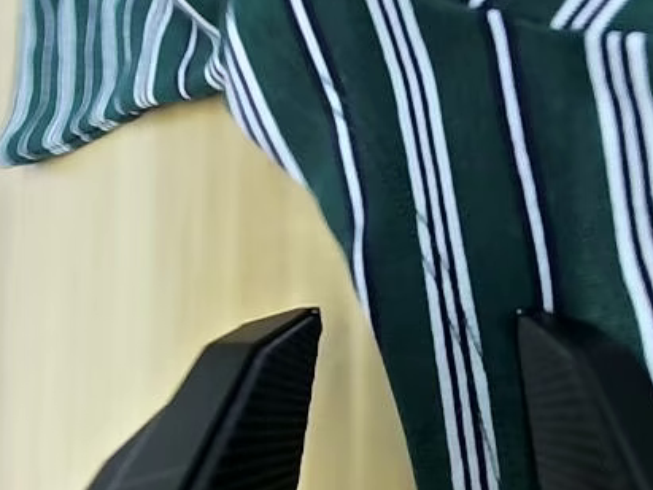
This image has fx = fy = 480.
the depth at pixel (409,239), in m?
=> Close to 0.106 m.
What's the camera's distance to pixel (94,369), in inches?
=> It's roughly 7.6 in from the lens.
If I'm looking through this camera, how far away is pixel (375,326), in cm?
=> I'd estimate 11.0 cm.
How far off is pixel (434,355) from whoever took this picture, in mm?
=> It's about 101 mm away.
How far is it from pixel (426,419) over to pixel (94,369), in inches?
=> My estimate is 5.5 in.
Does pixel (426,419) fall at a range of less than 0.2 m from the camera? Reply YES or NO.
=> YES
